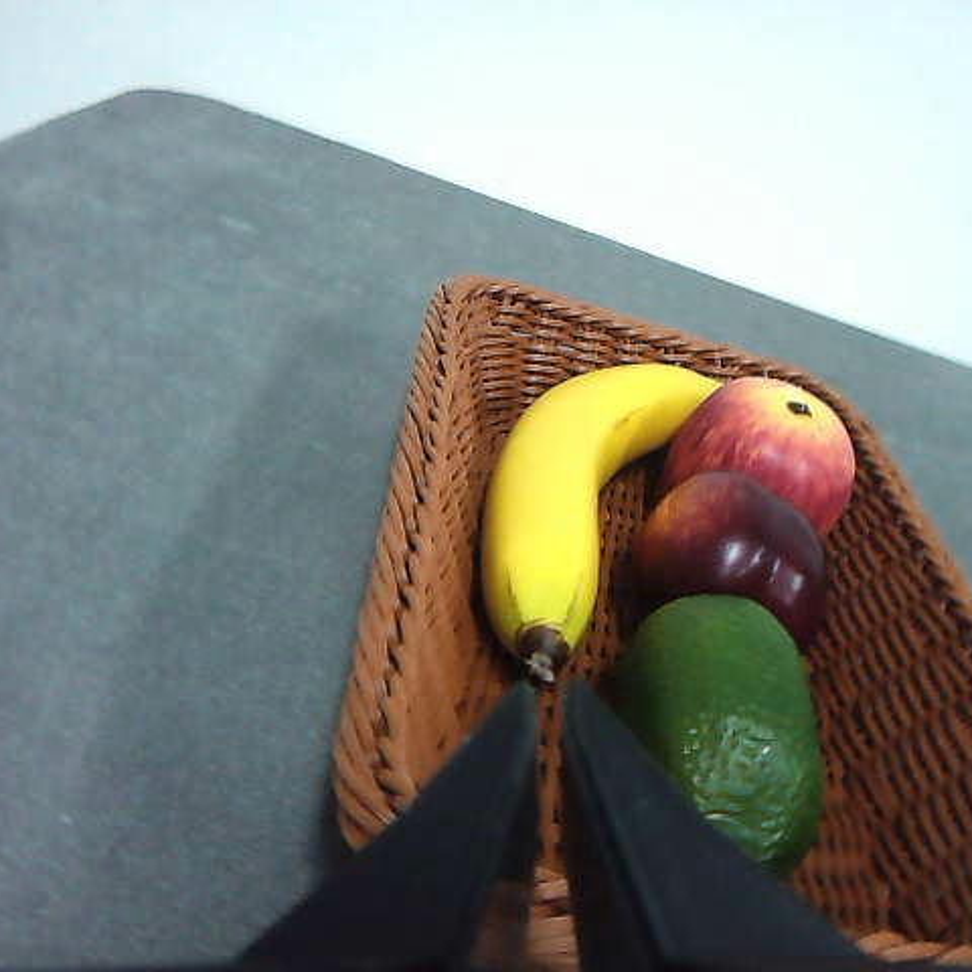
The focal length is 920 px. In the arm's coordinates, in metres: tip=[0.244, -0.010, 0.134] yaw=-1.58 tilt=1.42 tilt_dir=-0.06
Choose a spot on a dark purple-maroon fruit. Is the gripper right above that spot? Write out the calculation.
Dark purple-maroon fruit: at (738, 553)
Going straight down, the gripper lands: below the picture
Offset right in the picture ~ 0.078 m
Offset up in the picture ~ 0.146 m
Picture right, in the arm's axes = (cos(yaw), sin(yaw)) = (cos(-1.58), sin(-1.58)) = (-0.009, -1.000)
Picture up, in the arm's axes = (-sin(yaw), cos(yaw)) = (1.000, -0.009)
Move = offset right * picture right + offset up * picture up = 0.078 * (-0.009, -1.000) + 0.146 * (1.000, -0.009) = (0.145, -0.079) m
Target = tip + move = (0.244, -0.010) + (0.145, -0.079) = (0.389, -0.089) m
Distance to move = sqrt(0.145**2 + (-0.079)**2) = 0.165 m
Lined up (within 0.02 m)? 0.165 >= 0.02, so no
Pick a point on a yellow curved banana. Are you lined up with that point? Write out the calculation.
Yellow curved banana: at (555, 497)
Going straight down, the gripper lands: below the picture
Offset right in the picture ~ 0.021 m
Offset up in the picture ~ 0.159 m
Picture right, in the arm's axes = (cos(yaw), sin(yaw)) = (cos(-1.58), sin(-1.58)) = (-0.009, -1.000)
Picture up, in the arm's axes = (-sin(yaw), cos(yaw)) = (1.000, -0.009)
Move = offset right * picture right + offset up * picture up = 0.021 * (-0.009, -1.000) + 0.159 * (1.000, -0.009) = (0.159, -0.022) m
Target = tip + move = (0.244, -0.010) + (0.159, -0.022) = (0.403, -0.032) m
Distance to move = sqrt(0.159**2 + (-0.022)**2) = 0.161 m
Lined up (within 0.02 m)? 0.161 >= 0.02, so no
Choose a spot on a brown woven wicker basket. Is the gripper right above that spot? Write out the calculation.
Brown woven wicker basket: at (410, 531)
Going straight down, the gripper lands: below the picture
Offset right in the picture ~ -0.022 m
Offset up in the picture ~ 0.108 m
Picture right, in the arm's axes = (cos(yaw), sin(yaw)) = (cos(-1.58), sin(-1.58)) = (-0.009, -1.000)
Picture up, in the arm's axes = (-sin(yaw), cos(yaw)) = (1.000, -0.009)
Move = offset right * picture right + offset up * picture up = -0.022 * (-0.009, -1.000) + 0.108 * (1.000, -0.009) = (0.108, 0.021) m
Target = tip + move = (0.244, -0.010) + (0.108, 0.021) = (0.352, 0.011) m
Distance to move = sqrt(0.108**2 + 0.021**2) = 0.110 m
Lined up (within 0.02 m)? 0.110 >= 0.02, so no
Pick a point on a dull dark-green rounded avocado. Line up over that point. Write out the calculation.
Dull dark-green rounded avocado: at (727, 725)
Going straight down, the gripper lands: below the picture
Offset right in the picture ~ 0.063 m
Offset up in the picture ~ 0.072 m
Picture right, in the arm's axes = (cos(yaw), sin(yaw)) = (cos(-1.58), sin(-1.58)) = (-0.009, -1.000)
Picture up, in the arm's axes = (-sin(yaw), cos(yaw)) = (1.000, -0.009)
Move = offset right * picture right + offset up * picture up = 0.063 * (-0.009, -1.000) + 0.072 * (1.000, -0.009) = (0.071, -0.064) m
Target = tip + move = (0.244, -0.010) + (0.071, -0.064) = (0.315, -0.074) m
Distance to move = sqrt(0.071**2 + (-0.064)**2) = 0.096 m
Already lined up (within 0.02 m)? 0.096 >= 0.02, so no
